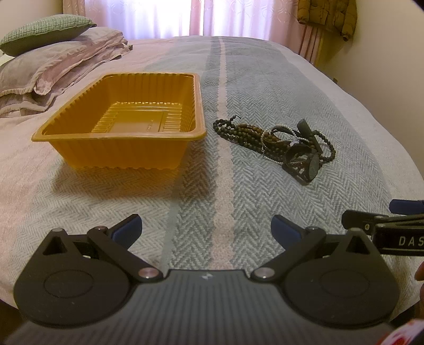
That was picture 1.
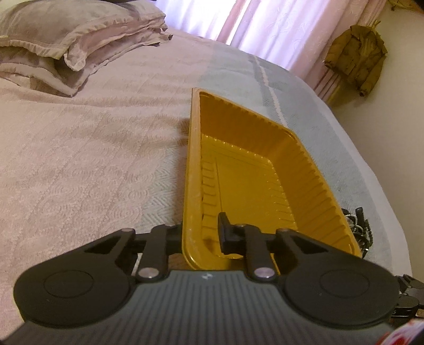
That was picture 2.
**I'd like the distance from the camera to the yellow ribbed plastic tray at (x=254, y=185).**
27.7 cm.

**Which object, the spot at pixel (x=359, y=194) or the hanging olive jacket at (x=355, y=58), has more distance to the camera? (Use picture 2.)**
The hanging olive jacket at (x=355, y=58).

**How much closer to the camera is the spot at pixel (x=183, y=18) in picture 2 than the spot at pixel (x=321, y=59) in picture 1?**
25.3 cm.

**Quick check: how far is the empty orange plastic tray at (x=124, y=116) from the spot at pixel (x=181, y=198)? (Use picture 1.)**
21.7 cm.

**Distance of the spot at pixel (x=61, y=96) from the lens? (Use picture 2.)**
25.6 cm.

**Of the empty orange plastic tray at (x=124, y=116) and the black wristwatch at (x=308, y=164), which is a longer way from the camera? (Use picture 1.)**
The empty orange plastic tray.

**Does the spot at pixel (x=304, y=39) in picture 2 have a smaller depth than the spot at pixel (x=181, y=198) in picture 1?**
Nope.

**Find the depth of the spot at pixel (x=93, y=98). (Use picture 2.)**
28.6 cm.

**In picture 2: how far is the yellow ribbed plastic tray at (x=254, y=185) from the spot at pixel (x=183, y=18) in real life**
180.6 cm.

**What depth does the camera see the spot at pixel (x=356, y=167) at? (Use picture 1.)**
28.1 cm.

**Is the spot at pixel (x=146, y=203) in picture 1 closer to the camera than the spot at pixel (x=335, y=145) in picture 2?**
Yep.

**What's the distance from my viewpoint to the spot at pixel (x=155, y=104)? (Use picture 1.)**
37.6 cm.

